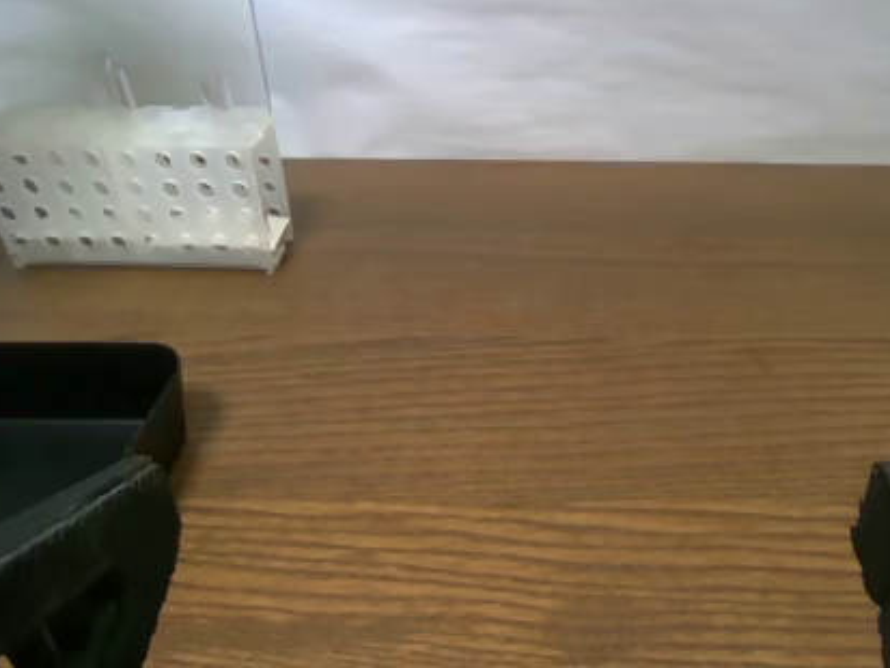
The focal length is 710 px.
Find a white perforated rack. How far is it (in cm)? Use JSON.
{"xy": [117, 184], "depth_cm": 43.9}
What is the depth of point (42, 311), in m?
0.426
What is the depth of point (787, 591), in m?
0.274
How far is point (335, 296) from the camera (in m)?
0.445
